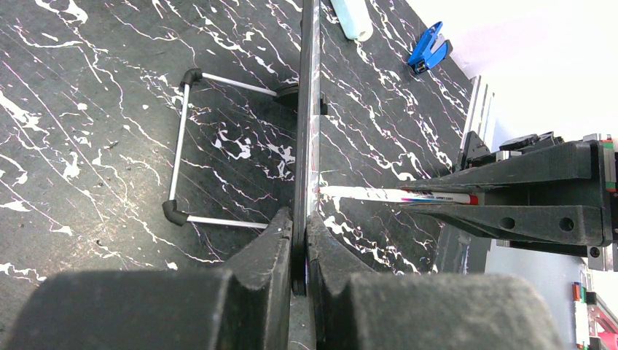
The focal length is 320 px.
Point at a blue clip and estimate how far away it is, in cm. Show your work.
Pixel: (432, 50)
Endpoints: (420, 38), (440, 60)
Span in pixels = sqrt((440 - 420)^2 + (60 - 38)^2) = 30 px
Physical span ≈ 5.7 cm
Depth = focal length * physical span / span in pixels = 320 * 5.7 / 30 = 60.8 cm
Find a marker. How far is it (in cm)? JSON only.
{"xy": [380, 195], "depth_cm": 25.1}
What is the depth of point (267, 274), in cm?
7.2
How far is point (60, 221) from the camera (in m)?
0.230
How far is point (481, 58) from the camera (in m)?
0.699
